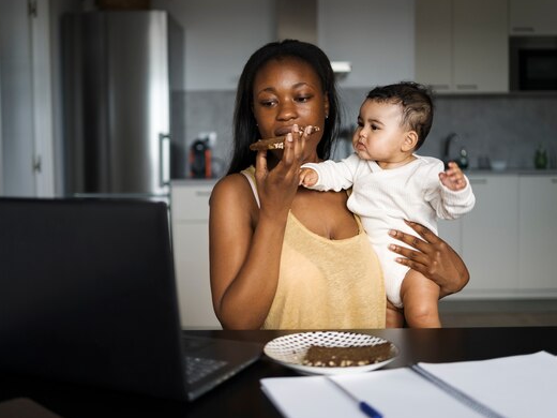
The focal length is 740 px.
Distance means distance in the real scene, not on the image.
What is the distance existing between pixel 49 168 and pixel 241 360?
4.09 m

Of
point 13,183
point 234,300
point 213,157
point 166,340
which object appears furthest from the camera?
point 213,157

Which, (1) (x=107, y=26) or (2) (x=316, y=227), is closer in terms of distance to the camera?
(2) (x=316, y=227)

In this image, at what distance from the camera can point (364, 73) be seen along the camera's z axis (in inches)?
221

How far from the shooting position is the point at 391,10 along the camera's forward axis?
5.61m

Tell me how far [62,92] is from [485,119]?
126 inches

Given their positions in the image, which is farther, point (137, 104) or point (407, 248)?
point (137, 104)

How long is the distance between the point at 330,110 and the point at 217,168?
3.68m

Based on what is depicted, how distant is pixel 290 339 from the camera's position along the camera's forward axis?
1104 millimetres

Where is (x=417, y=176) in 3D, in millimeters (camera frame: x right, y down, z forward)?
(352, -83, 1892)

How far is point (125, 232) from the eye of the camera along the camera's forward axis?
81 cm

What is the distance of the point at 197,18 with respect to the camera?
5.63m

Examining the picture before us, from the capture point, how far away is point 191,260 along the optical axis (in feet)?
15.9

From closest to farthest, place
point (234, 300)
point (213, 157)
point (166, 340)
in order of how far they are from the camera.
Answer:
point (166, 340)
point (234, 300)
point (213, 157)

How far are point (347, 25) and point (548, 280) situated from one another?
2.37 metres

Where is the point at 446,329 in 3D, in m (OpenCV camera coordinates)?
(0.28, 0.20, 1.24)

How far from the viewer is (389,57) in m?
5.62

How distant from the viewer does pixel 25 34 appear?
4.64 meters

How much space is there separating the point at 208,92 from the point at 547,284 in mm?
2871

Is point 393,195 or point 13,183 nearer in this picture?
point 393,195

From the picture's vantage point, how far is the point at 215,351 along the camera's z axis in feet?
3.48

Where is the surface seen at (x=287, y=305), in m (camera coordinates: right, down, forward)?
(0.02, 0.21, 1.62)

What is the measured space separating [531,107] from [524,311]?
167 cm
